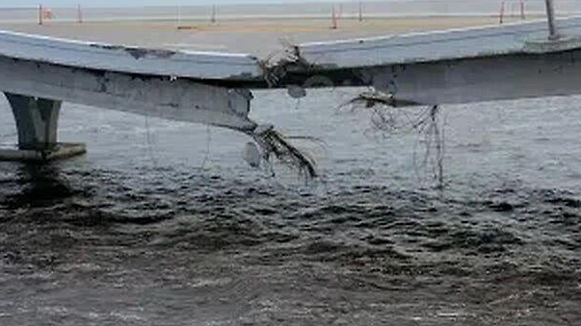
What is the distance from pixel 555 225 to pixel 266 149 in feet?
24.7

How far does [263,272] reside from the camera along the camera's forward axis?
82.2 ft

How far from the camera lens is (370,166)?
41.4 meters

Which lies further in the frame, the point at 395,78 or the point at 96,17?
the point at 96,17

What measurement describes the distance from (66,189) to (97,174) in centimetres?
318

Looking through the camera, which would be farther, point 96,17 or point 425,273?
point 96,17

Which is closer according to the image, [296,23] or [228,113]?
[228,113]

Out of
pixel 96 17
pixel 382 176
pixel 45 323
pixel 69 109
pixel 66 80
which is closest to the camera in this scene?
pixel 45 323

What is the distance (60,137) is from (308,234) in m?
24.9

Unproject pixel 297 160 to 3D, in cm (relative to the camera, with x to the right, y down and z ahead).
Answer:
(16, -7, 2903)

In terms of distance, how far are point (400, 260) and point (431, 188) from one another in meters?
10.2

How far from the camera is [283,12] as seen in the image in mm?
48089

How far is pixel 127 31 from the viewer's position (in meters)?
41.1

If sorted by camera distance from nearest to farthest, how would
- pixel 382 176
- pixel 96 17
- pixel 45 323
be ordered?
1. pixel 45 323
2. pixel 382 176
3. pixel 96 17

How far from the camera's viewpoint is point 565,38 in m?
24.1

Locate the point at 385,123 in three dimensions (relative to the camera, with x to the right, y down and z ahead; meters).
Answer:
(2.31, -0.96, 28.83)

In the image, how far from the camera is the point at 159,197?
115ft

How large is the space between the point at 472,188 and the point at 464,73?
398 inches

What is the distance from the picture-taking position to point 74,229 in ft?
99.9

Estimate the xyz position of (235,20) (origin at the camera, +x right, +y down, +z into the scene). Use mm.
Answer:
(-2089, -5425, 45130)

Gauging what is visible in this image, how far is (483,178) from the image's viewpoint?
38181mm

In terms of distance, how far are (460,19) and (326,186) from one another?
7663 millimetres

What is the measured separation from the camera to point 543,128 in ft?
173
